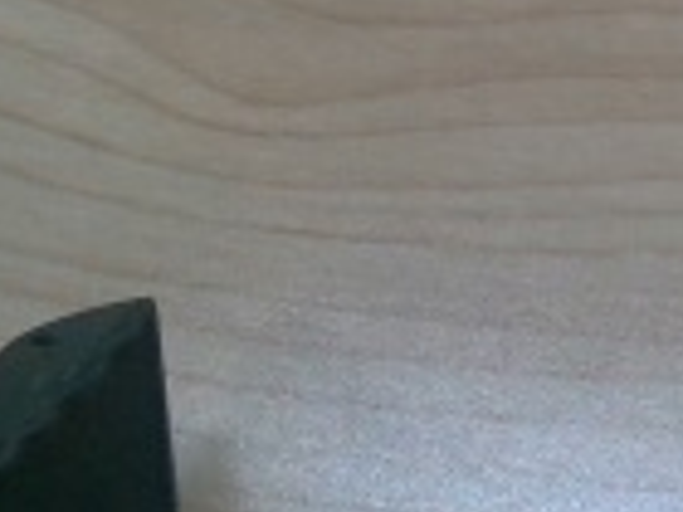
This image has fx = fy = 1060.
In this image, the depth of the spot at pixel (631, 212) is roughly 4.6 inches.
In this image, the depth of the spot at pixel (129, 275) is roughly 4.8 inches.
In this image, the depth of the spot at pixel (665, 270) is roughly 4.4 inches.
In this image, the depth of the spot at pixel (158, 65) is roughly 5.3 inches.
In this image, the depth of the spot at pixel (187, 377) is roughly 4.5 inches.
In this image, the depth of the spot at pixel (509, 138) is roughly 4.9 inches.
